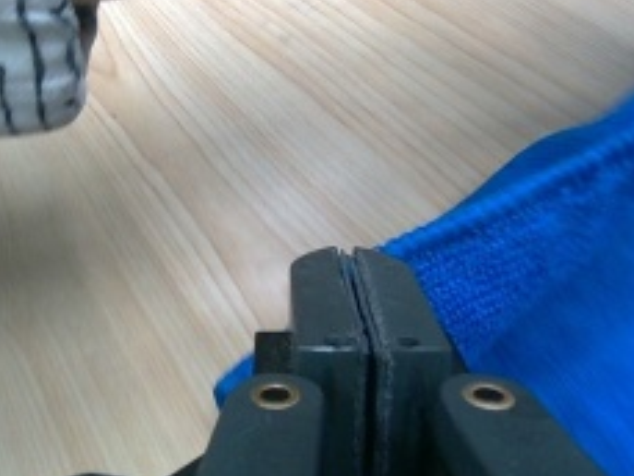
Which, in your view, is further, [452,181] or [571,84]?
[571,84]

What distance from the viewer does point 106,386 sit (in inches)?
6.52

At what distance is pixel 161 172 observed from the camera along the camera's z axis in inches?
8.58

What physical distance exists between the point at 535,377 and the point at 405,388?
9.2cm

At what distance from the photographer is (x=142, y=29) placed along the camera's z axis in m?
0.278

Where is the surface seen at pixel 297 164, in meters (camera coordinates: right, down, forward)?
(-0.007, -0.026, 0.215)

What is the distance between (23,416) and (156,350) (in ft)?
0.132

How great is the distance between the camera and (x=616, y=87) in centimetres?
22.8

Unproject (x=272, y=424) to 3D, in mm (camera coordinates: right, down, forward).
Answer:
(-5, 20, 65)

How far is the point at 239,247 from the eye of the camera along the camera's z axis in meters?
0.193

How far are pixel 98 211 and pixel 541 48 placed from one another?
0.598 ft

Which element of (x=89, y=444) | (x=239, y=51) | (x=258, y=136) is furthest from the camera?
(x=239, y=51)

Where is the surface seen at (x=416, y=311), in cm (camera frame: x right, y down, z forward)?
(1.4, 1.0, 8.6)

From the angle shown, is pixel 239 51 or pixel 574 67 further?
pixel 239 51

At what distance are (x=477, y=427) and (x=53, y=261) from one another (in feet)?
0.551

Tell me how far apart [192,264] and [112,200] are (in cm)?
4.4

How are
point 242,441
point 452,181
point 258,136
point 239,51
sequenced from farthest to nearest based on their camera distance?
point 239,51 > point 258,136 > point 452,181 > point 242,441

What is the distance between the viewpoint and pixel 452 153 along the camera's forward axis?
212 mm

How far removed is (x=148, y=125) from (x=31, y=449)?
129 millimetres

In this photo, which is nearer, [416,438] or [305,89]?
[416,438]

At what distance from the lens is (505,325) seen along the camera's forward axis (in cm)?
16.4

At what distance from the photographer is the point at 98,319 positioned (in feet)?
0.590

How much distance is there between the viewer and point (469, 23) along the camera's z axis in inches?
10.24
